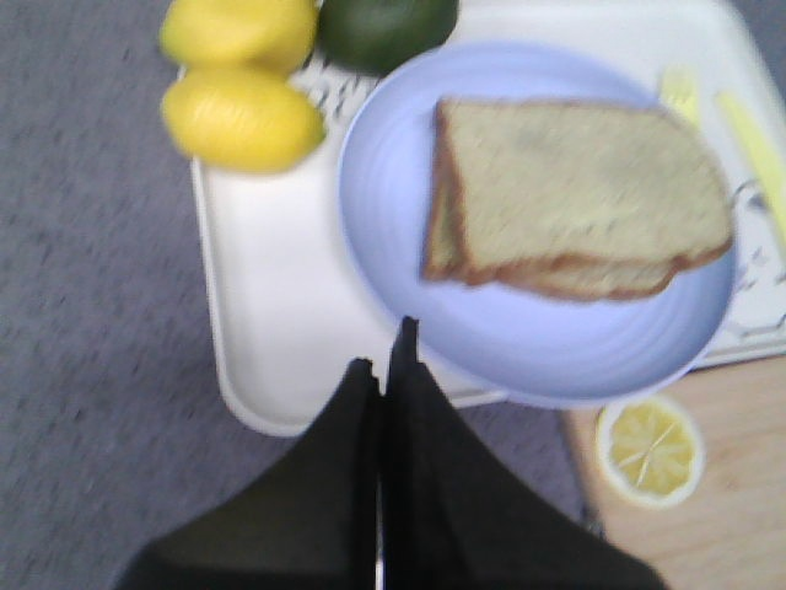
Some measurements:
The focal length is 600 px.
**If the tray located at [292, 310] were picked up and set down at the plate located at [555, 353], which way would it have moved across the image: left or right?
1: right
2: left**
1

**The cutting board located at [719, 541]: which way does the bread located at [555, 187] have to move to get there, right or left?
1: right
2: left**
1

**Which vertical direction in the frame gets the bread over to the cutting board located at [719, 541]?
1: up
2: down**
2

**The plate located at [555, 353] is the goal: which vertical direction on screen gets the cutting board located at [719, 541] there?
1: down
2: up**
2

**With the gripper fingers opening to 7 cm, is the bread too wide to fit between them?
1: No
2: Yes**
2

